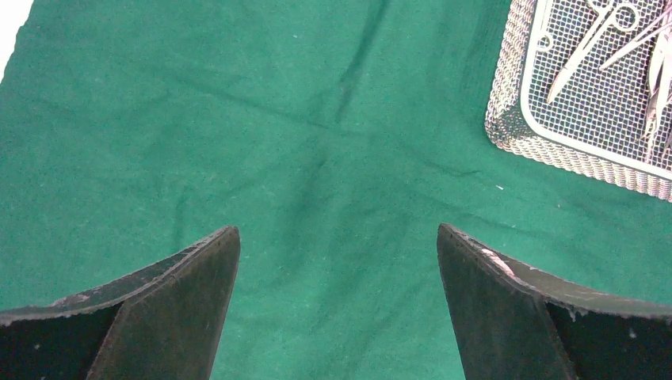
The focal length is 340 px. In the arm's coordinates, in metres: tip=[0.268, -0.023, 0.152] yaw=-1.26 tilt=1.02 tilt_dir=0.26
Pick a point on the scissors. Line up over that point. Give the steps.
Scissors: at (608, 20)
Going straight down, the gripper lands at: (324, 235)
Gap right in the image ≈ 0.268 m
Gap up in the image ≈ 0.200 m
Image right, in the arm's axes = (cos(yaw), sin(yaw)) = (cos(-1.26), sin(-1.26)) = (0.306, -0.952)
Image up, in the arm's axes = (-sin(yaw), cos(yaw)) = (0.952, 0.306)
Move = gap right * image right + gap up * image up = 0.268 * (0.306, -0.952) + 0.200 * (0.952, 0.306) = (0.272, -0.194) m
New position = tip + move = (0.268, -0.023) + (0.272, -0.194) = (0.540, -0.217) m
Length of the move = sqrt(0.272^2 + (-0.194)^2) = 0.334 m
Lined up already (within 0.02 m)? 0.334 >= 0.02, so no
